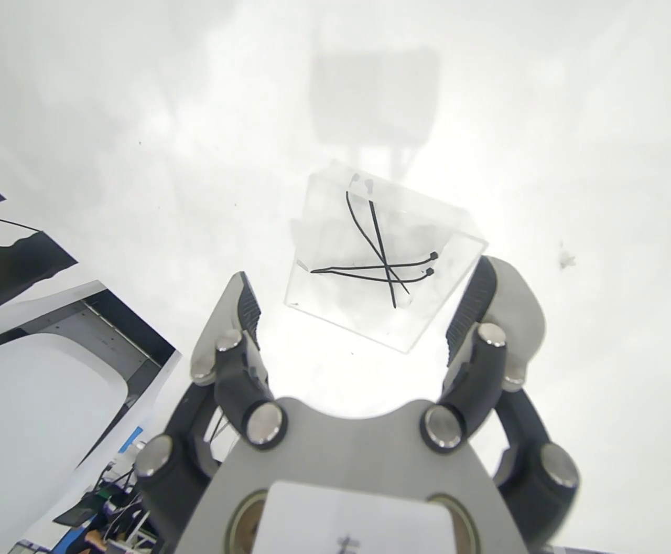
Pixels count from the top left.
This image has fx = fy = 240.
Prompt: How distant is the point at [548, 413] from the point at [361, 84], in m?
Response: Approximately 0.300 m.

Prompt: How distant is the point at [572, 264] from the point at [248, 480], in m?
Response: Approximately 0.190 m.

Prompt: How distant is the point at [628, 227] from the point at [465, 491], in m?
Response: Approximately 0.166 m.

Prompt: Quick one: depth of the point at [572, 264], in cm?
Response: Looks like 14.6 cm.

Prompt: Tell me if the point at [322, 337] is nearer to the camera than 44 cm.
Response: yep

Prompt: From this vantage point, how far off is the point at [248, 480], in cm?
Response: Around 4.9 cm.

